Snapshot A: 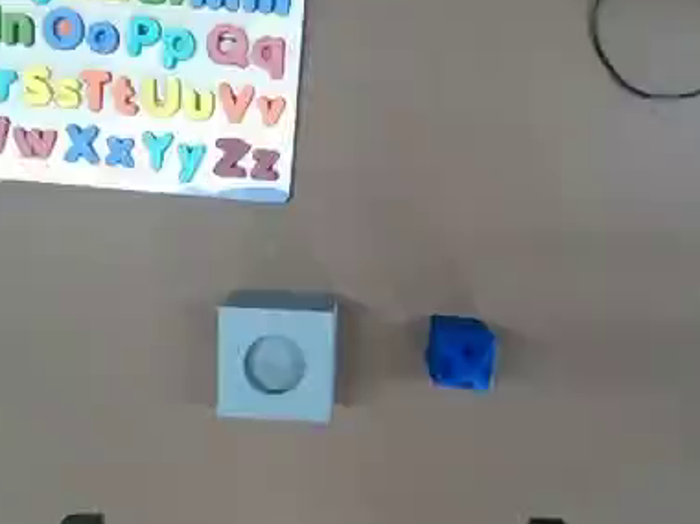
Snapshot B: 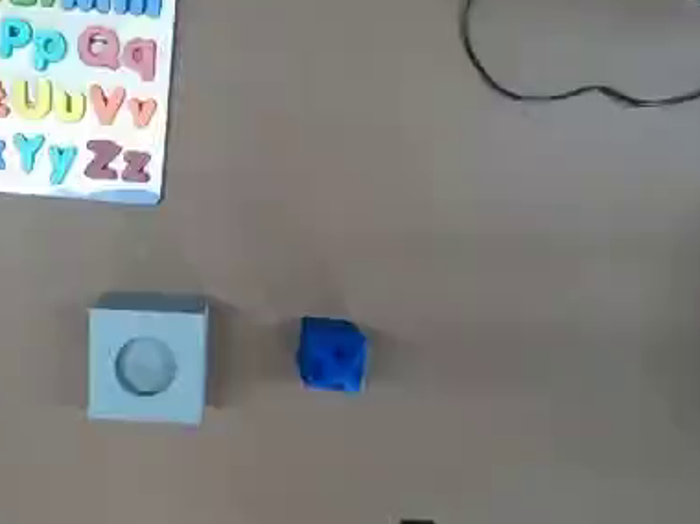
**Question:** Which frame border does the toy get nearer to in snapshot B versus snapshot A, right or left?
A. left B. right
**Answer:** A. left

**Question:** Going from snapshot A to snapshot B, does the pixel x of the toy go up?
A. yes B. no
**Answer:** B. no

